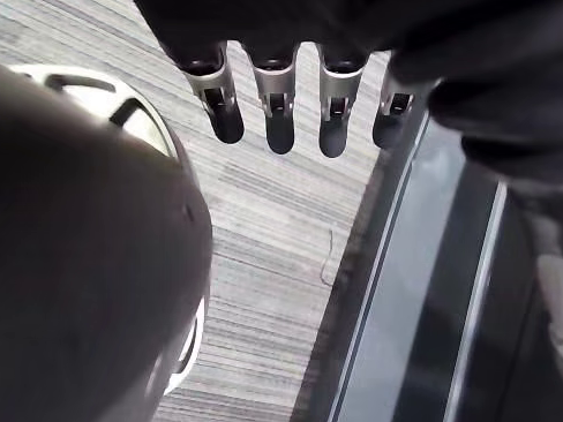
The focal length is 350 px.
**Question:** Who's farther from the camera here, the spot at pixel (430,170) or the spot at pixel (344,271)?
**Answer:** the spot at pixel (344,271)

**Question:** Tell me the distance from the camera to the spot at pixel (323,172). [cm]
**Answer:** 60.7 centimeters

**Question:** From this vantage point, how far off is the spot at pixel (186,133)? [cm]
**Answer:** 55.6 centimeters

**Question:** Could you estimate how far the spot at pixel (246,117) is from the camera? [cm]
**Answer:** 57.7 centimeters

**Question:** Compute the depth of the spot at pixel (347,361) in camera coordinates. [cm]
**Answer:** 46.2 centimeters

**Question:** What's the camera's distance to the spot at pixel (22,47)? [cm]
**Answer:** 51.2 centimeters

